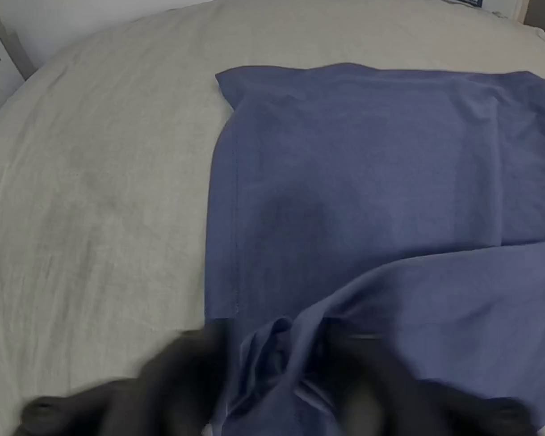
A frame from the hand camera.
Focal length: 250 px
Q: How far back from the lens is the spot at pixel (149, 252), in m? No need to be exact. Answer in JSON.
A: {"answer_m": 0.16}
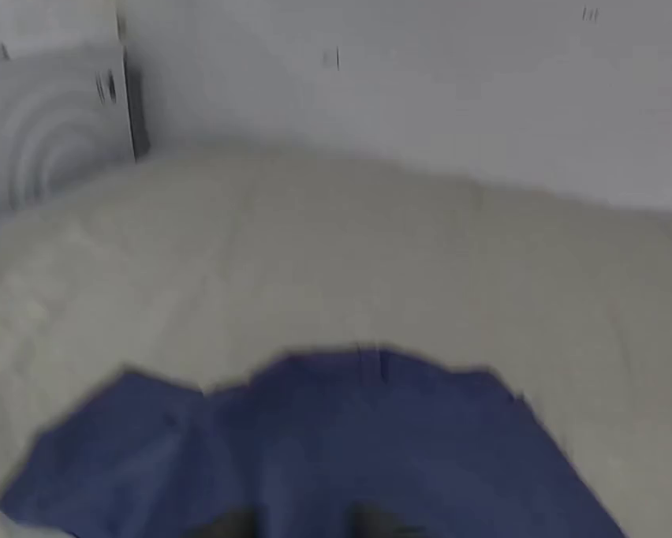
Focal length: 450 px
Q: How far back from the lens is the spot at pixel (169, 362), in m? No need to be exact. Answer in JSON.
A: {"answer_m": 0.39}
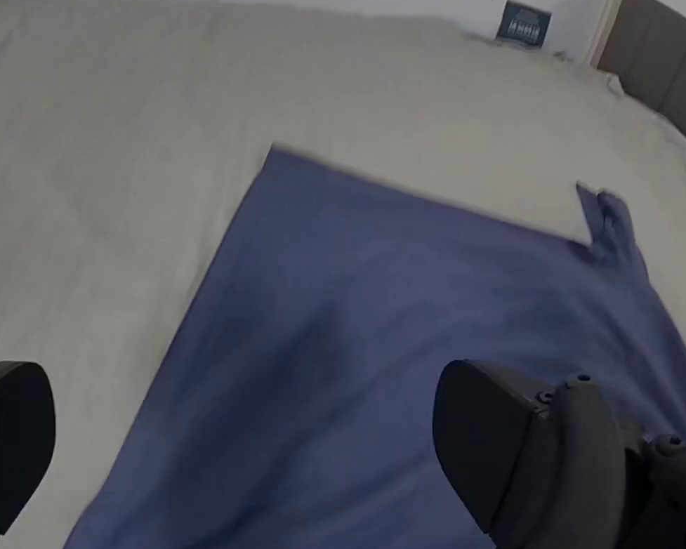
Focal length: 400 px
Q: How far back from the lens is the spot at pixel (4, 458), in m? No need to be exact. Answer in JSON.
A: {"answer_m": 0.06}
